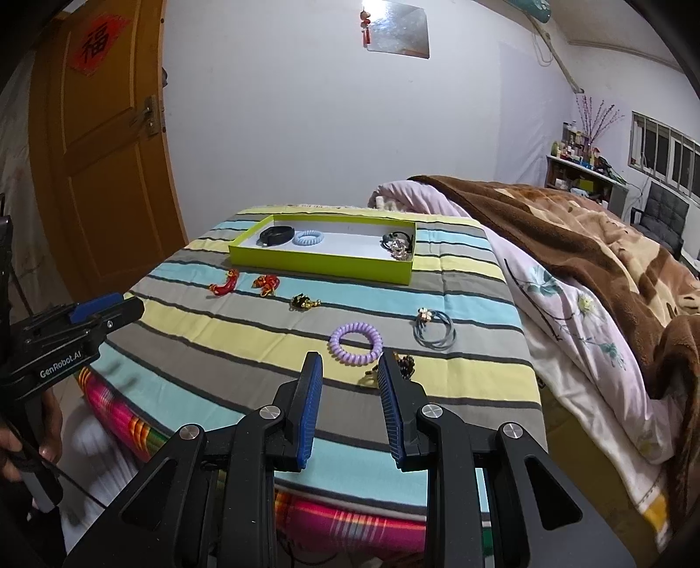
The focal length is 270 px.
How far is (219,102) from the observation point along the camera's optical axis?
3.272 ft

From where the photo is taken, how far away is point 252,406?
0.201m

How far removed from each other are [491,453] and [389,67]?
65.46 inches

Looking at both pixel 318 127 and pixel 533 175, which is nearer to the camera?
pixel 318 127

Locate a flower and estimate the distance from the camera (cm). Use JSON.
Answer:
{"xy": [434, 329], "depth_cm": 27.5}

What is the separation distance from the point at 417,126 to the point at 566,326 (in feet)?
4.712

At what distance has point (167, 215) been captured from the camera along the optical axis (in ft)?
3.136

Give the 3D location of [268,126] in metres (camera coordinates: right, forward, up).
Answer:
(-0.407, 1.152, 0.859)

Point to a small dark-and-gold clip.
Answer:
(405,365)

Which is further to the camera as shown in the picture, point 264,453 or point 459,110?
point 459,110

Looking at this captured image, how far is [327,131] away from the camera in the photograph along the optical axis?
124.4 cm

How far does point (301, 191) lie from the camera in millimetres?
1406

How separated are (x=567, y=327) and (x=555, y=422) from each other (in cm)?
16.7

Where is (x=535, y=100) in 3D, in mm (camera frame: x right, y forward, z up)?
(1496, 1314, 1536)

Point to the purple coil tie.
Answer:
(355, 342)

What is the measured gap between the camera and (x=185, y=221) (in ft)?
4.262

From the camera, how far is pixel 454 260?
384mm

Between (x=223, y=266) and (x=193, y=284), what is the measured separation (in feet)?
0.199

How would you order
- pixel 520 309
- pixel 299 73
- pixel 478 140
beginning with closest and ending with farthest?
pixel 520 309 → pixel 299 73 → pixel 478 140

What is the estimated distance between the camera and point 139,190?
85.1cm
